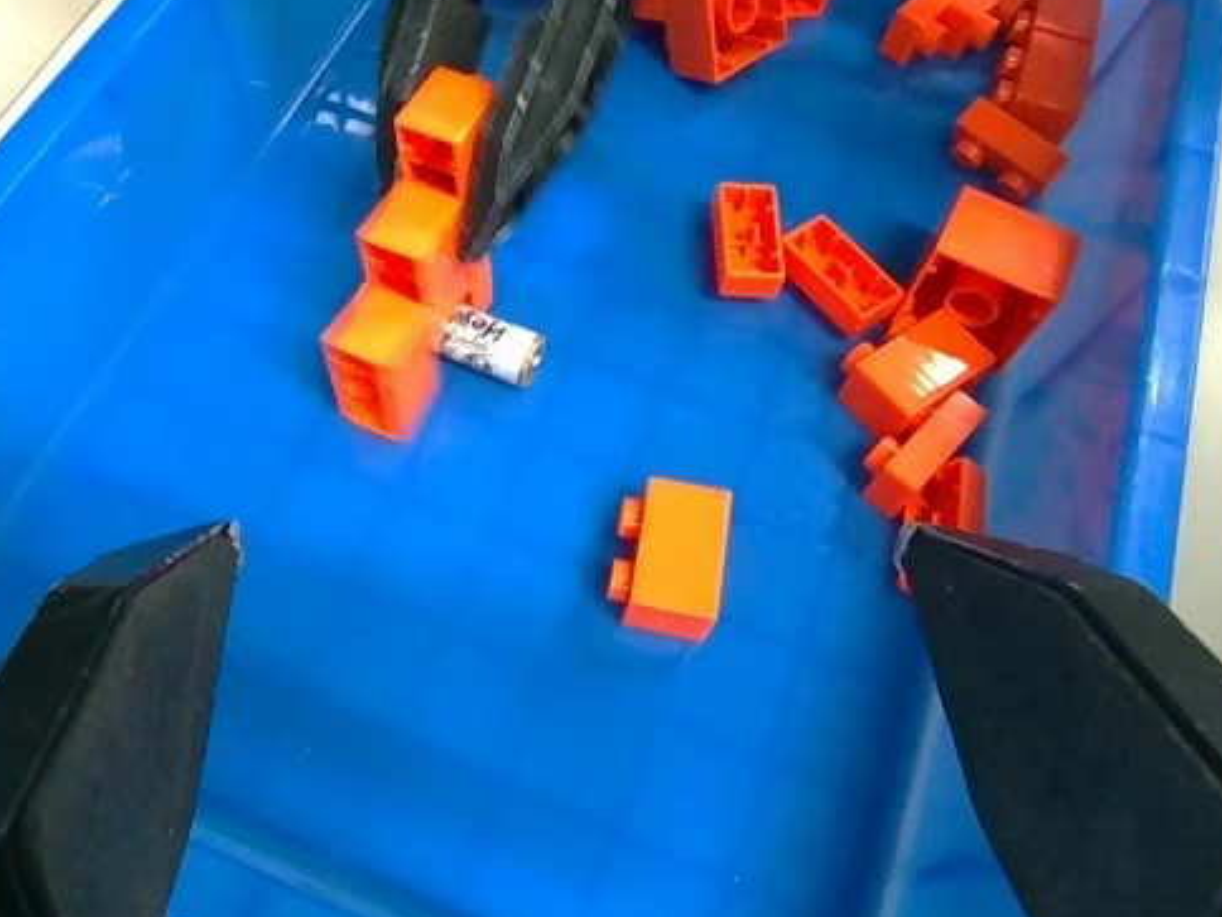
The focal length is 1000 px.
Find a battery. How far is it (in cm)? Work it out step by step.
Position in the image: (493, 344)
Opposite edges: (443, 326), (539, 365)
Apparent size = √((539 - 443)² + (365 - 326)²) = 104 px
Actual size ≈ 2.4 cm
Depth = focal length · actual size / apparent size = 1000 · 2.4 / 104 = 23.1 cm
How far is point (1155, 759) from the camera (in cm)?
6.5
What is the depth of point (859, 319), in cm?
23.9
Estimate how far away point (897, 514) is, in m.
0.227
